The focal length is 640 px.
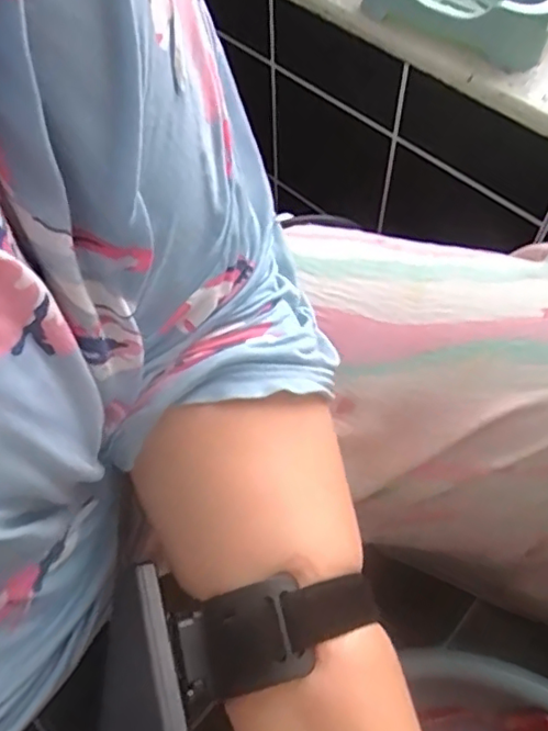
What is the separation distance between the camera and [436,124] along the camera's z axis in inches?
18.89

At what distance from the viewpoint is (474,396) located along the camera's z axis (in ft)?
1.014

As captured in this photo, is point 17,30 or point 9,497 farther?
point 9,497

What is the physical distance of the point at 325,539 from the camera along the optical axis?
267mm

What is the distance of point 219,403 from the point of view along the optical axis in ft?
0.894

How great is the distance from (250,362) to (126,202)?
0.098m

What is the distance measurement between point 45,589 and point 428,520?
19.5 centimetres

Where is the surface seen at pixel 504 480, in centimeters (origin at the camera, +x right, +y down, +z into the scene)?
(11.4, 5.7, 31.7)

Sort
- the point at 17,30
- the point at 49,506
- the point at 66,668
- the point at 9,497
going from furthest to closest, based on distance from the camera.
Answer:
1. the point at 66,668
2. the point at 49,506
3. the point at 9,497
4. the point at 17,30

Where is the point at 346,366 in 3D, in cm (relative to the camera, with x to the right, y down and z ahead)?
(3.8, 0.0, 33.4)

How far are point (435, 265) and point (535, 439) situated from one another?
108mm

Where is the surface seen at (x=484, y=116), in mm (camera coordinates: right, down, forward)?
(151, -178, 439)

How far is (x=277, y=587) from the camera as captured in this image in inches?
10.13

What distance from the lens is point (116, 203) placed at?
0.199m

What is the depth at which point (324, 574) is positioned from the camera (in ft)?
0.863

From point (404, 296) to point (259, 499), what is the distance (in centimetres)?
13.9

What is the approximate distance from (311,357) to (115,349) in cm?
9.5

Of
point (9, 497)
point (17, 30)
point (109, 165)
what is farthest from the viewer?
point (9, 497)

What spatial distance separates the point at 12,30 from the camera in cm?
15.3

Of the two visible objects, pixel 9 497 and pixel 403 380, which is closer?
pixel 9 497

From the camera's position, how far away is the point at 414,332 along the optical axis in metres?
0.326

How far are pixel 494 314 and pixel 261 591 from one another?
6.84 inches

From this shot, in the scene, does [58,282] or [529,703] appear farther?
[529,703]
